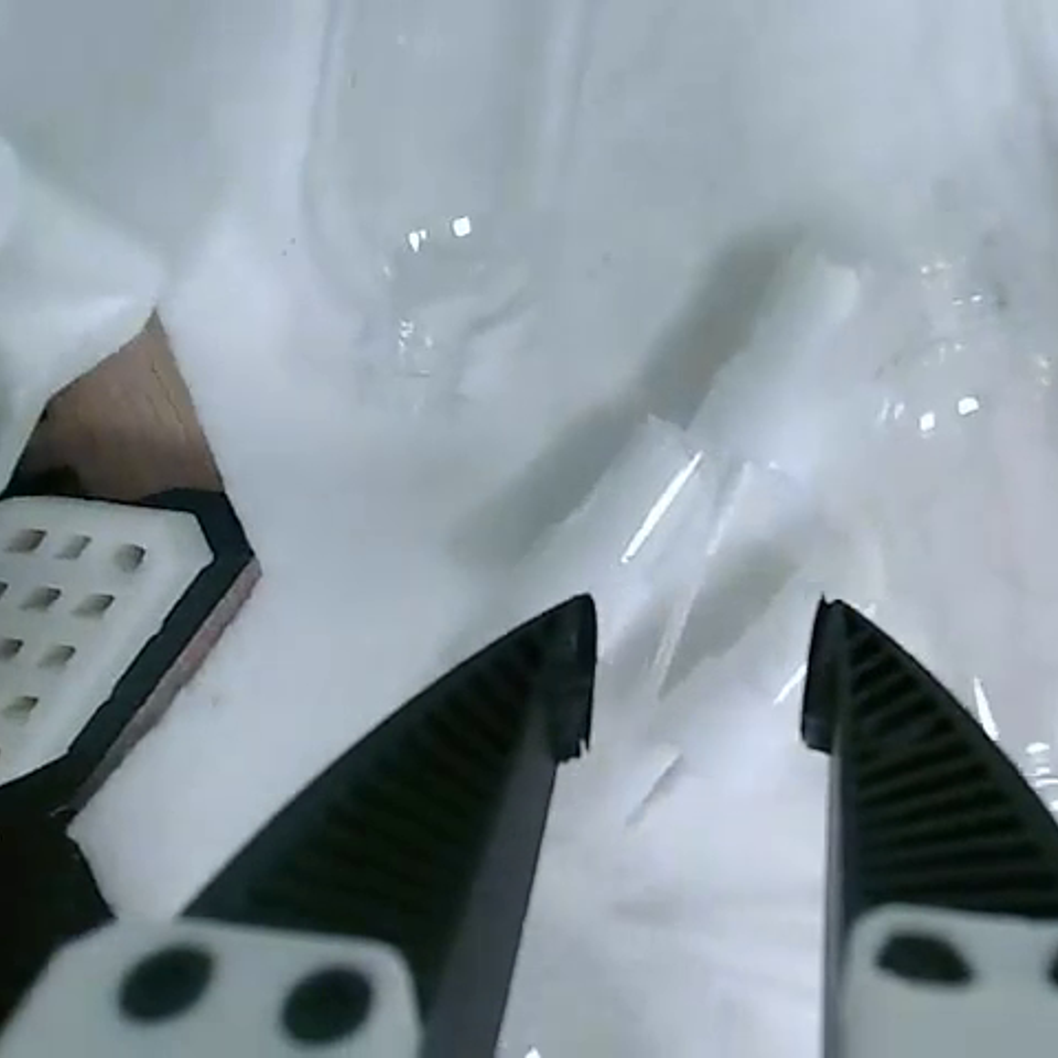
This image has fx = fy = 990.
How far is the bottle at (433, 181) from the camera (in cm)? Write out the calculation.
Real span ≈ 4.5 cm
Edge pixels: (307, 161), (553, 200)
Span in pixels = √((553 - 307)² + (200 - 161)²) = 249 px
Depth = focal length × real span / span in pixels = 990 × 4.5 / 249 = 17.9 cm
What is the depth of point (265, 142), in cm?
18.0
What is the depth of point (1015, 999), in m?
0.07
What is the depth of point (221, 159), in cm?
18.0
